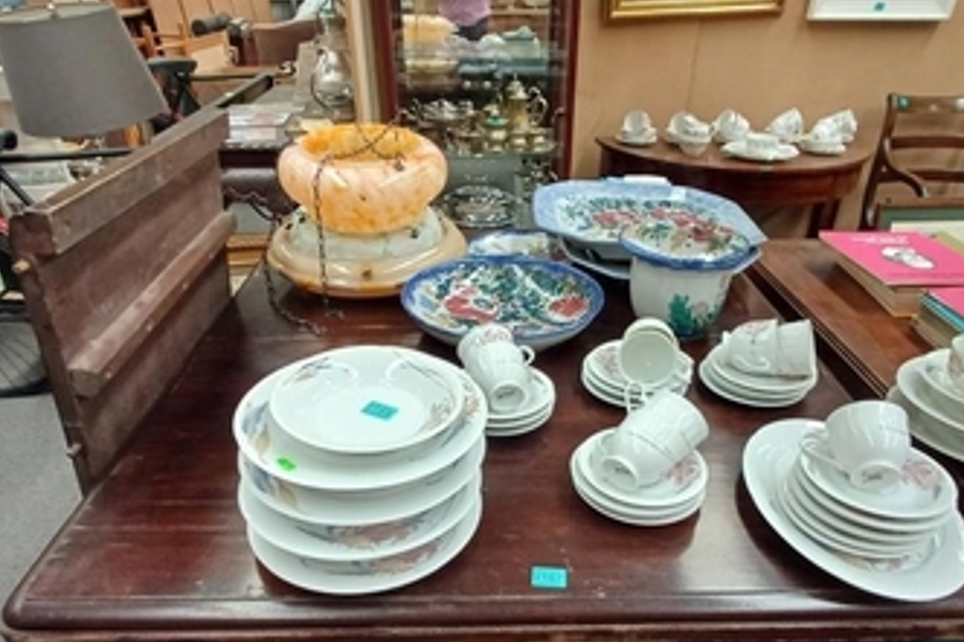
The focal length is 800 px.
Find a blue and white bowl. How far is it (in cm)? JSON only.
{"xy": [503, 297], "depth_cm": 109.6}
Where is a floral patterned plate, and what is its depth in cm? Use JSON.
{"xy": [625, 210], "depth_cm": 126.1}
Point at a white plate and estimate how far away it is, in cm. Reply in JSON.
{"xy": [352, 466], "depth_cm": 71.5}
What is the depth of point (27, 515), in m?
1.729
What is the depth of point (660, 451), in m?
0.777
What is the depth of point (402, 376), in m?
0.825
